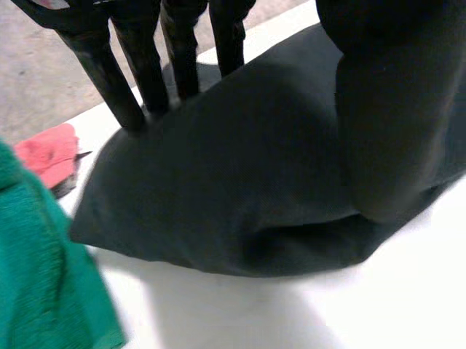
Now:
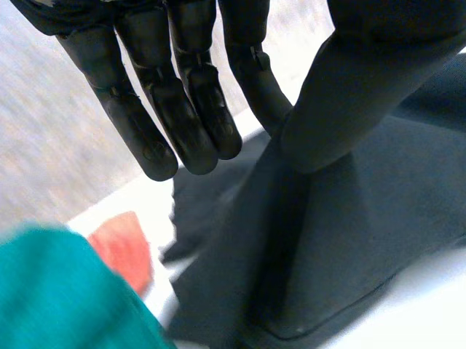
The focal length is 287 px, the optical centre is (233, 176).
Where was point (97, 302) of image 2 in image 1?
out of view
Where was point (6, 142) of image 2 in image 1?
out of view
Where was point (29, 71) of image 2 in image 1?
out of view
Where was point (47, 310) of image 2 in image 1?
out of view
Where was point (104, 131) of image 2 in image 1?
[46, 47]
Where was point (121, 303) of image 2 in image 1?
[5, 174]
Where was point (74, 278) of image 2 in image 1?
out of view
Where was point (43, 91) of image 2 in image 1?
out of view
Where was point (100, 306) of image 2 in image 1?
out of view
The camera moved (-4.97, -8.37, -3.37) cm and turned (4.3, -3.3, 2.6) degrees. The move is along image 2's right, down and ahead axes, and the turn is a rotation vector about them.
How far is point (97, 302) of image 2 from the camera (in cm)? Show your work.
Match in image 1: out of view, so can't triangulate
Estimated depth ~ 21.9 cm
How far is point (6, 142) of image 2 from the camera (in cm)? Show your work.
Match in image 1: out of view, so can't triangulate
Estimated depth ~ 48.2 cm
